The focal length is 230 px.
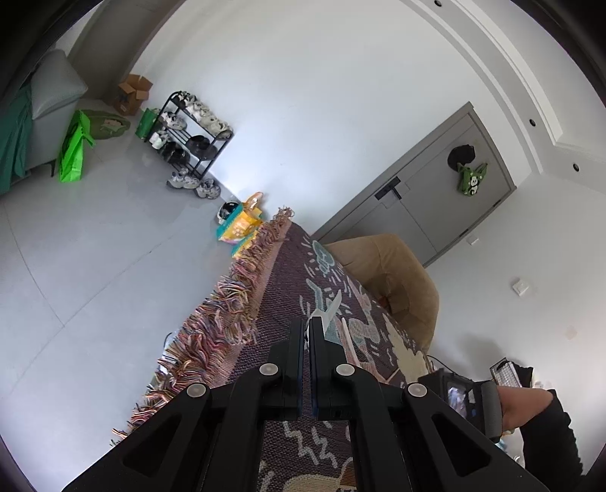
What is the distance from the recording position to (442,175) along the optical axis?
1.49 meters

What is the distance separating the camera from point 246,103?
1431 mm

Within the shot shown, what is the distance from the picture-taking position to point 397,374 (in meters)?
0.47

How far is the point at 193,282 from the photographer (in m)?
1.10

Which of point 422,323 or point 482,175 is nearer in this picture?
point 422,323

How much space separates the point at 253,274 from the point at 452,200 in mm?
1851

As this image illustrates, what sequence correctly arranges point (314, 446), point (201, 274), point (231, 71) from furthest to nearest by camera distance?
point (231, 71), point (201, 274), point (314, 446)

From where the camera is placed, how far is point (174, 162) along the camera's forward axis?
4.750 ft

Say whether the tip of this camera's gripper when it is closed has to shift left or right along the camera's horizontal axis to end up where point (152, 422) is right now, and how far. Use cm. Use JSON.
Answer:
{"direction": "left", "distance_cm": 4.5}

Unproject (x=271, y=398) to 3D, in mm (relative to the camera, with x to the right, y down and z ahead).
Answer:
(-11, 46, 70)

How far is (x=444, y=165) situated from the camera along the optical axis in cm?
144.7

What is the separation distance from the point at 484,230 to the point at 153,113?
2872mm

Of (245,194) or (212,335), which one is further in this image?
(245,194)

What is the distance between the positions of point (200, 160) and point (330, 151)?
94.6 cm

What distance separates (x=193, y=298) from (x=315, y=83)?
160.8 centimetres

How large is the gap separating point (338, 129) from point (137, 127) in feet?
5.65

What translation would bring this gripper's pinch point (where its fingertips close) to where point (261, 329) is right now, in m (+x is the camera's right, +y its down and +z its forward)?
(-0.051, 0.044, 0.137)

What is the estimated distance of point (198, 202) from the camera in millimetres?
1526

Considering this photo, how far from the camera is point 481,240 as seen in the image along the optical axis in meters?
1.47

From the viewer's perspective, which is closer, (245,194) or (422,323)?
(422,323)

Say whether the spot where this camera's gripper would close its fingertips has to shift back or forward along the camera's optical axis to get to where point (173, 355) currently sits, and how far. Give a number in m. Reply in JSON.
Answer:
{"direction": "forward", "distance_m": 0.041}

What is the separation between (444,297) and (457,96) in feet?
5.13

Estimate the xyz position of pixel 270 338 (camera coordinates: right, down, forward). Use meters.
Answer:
(-0.041, 0.091, 0.270)

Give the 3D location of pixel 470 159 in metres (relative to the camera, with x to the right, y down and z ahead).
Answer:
(1.268, -0.795, 1.329)

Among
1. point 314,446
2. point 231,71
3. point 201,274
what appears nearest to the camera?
point 314,446

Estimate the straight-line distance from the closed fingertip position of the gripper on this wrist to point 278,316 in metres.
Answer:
0.18

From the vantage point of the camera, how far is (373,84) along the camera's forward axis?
125.2cm
